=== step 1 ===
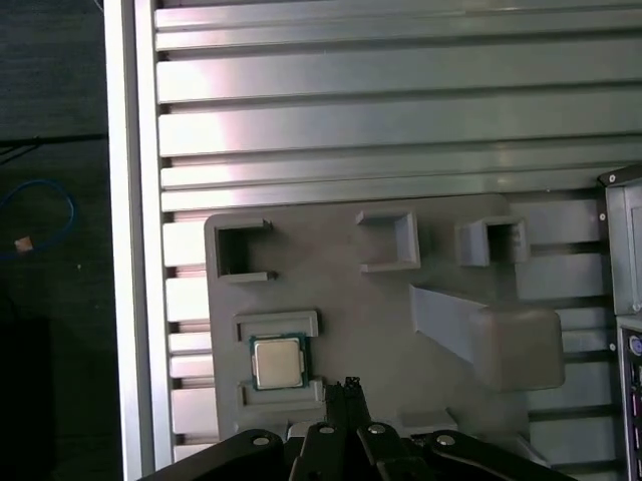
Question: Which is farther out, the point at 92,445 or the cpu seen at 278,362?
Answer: the point at 92,445

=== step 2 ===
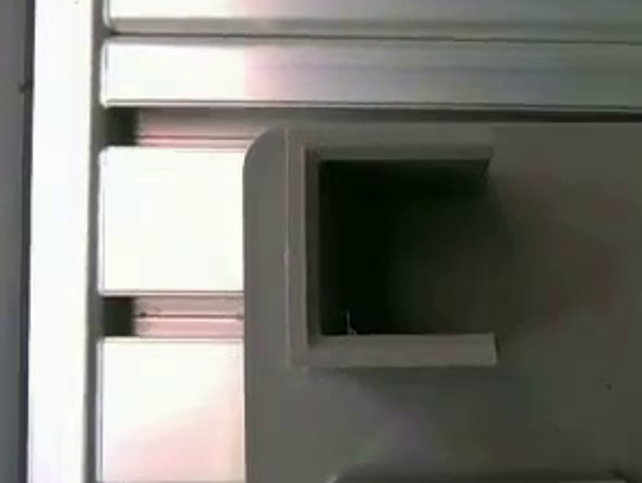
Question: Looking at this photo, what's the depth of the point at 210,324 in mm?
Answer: 188 millimetres

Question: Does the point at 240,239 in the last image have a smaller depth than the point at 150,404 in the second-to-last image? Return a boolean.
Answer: true

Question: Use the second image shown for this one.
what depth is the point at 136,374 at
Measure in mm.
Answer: 187 millimetres

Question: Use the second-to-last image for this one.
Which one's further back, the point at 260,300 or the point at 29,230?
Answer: the point at 29,230

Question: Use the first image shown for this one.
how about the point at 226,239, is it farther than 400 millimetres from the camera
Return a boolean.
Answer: false

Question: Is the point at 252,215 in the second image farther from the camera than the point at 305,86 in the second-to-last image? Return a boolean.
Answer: false

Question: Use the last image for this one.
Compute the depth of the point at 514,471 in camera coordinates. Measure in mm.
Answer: 169 millimetres

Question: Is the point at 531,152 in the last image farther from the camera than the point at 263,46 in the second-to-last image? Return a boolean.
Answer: false

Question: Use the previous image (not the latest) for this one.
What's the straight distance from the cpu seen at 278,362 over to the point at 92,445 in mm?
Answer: 1157 millimetres

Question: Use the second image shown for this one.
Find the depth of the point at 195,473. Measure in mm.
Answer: 184 millimetres

